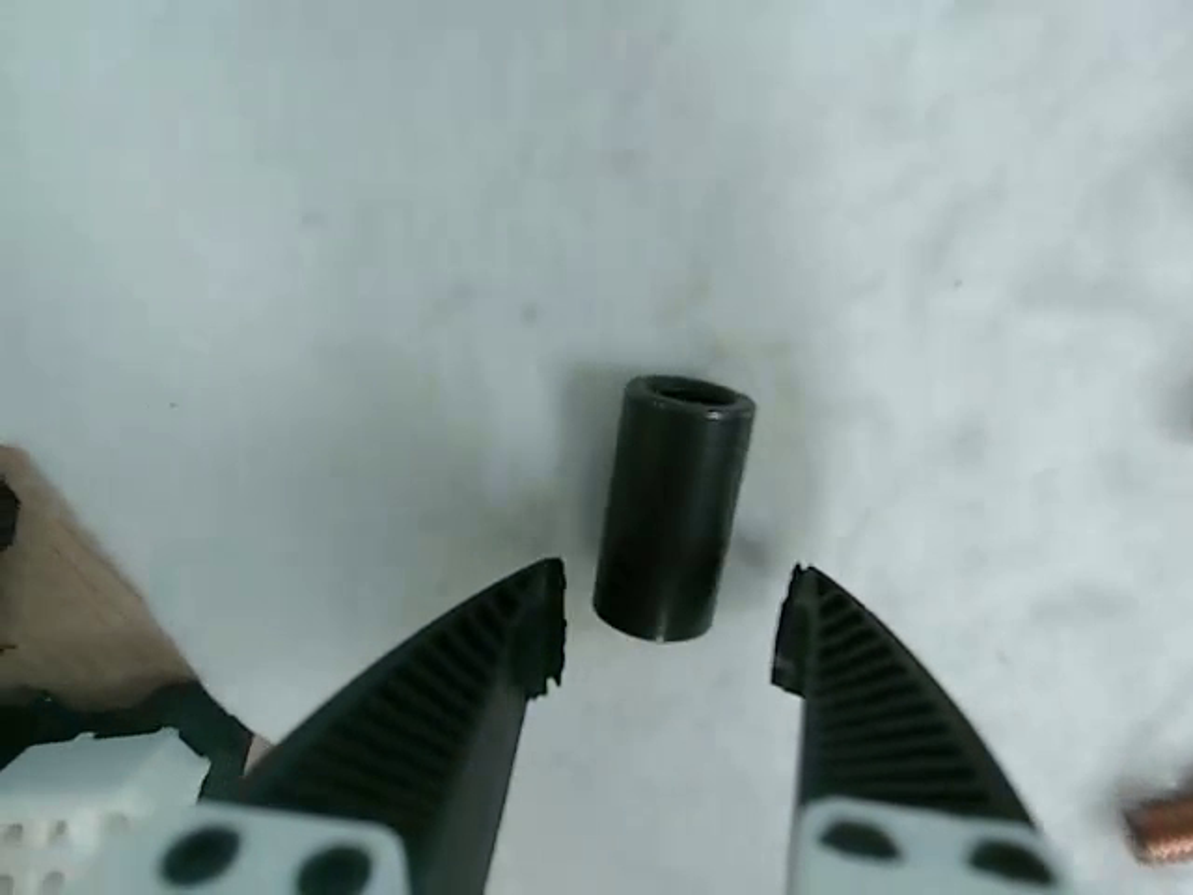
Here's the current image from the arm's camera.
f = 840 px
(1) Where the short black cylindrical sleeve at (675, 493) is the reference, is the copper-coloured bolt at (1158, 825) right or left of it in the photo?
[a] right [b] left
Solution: a
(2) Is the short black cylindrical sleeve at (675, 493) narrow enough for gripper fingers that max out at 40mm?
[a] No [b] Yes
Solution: b
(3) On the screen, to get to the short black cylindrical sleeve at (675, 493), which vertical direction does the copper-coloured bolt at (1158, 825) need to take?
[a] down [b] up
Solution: b
